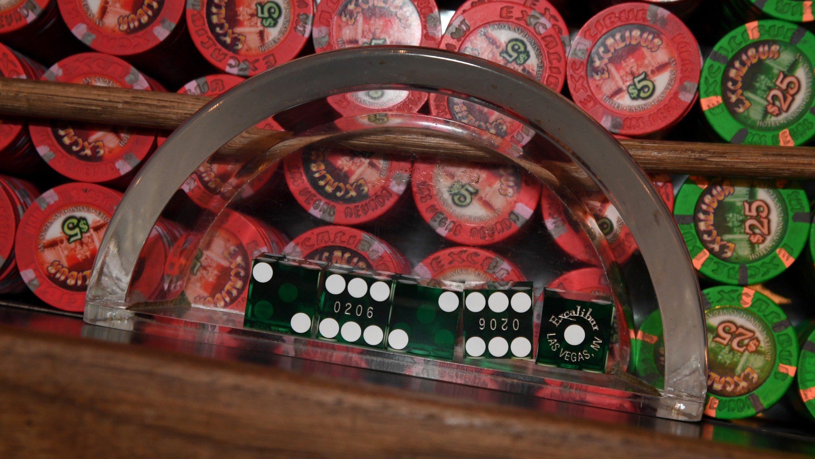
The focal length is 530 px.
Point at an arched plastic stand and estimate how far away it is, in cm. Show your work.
Pixel: (476, 86)
Endpoints: (158, 154), (696, 282)
Size in pixels = √((696 − 158)² + (282 − 154)²) = 553 px
True size ≈ 12.4 cm
Distance = focal length × true size / size in pixels = 530 × 12.4 / 553 = 11.9 cm
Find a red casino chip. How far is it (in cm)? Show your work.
Pixel: (92, 140)
Endpoints: (89, 181), (99, 54)
Size in pixels = √((99 − 89)² + (181 − 54)²) = 127 px
True size ≈ 4.1 cm
Distance = focal length × true size / size in pixels = 530 × 4.1 / 127 = 17.1 cm
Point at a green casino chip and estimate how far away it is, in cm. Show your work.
Pixel: (741, 226)
Endpoints: (675, 218), (808, 231)
Size in pixels = √((808 − 675)² + (231 − 218)²) = 134 px
True size ≈ 4.1 cm
Distance = focal length × true size / size in pixels = 530 × 4.1 / 134 = 16.2 cm
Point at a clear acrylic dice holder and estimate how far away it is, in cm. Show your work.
Pixel: (432, 140)
Endpoints: (138, 174), (691, 267)
Size in pixels = √((691 − 138)² + (267 − 174)²) = 561 px
True size ≈ 13.4 cm
Distance = focal length × true size / size in pixels = 530 × 13.4 / 561 = 12.7 cm
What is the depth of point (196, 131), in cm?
12.6
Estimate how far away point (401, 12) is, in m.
0.158
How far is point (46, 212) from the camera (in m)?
0.170
